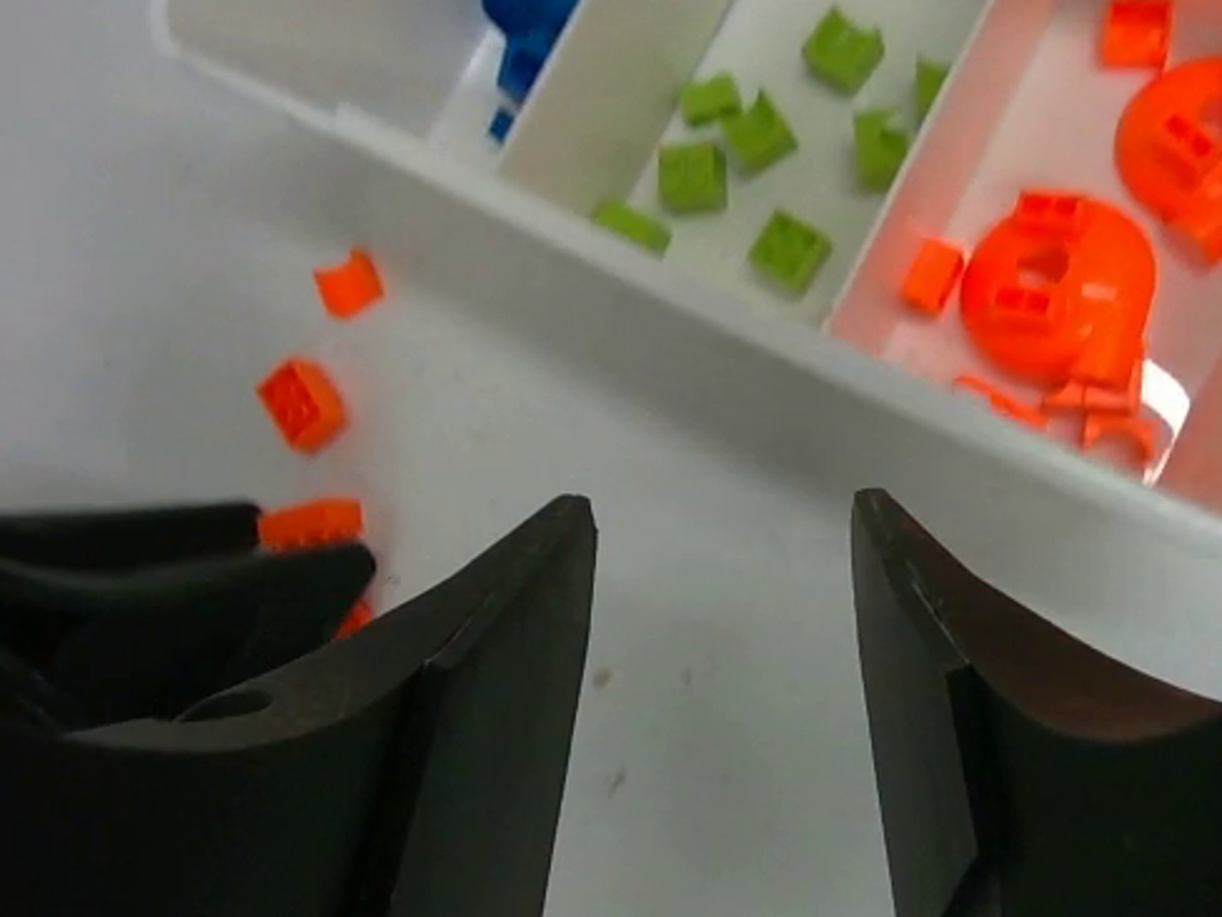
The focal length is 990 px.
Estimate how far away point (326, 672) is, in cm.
8.3
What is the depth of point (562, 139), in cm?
24.0
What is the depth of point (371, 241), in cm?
31.0
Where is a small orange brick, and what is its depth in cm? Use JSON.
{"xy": [937, 266], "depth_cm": 24.3}
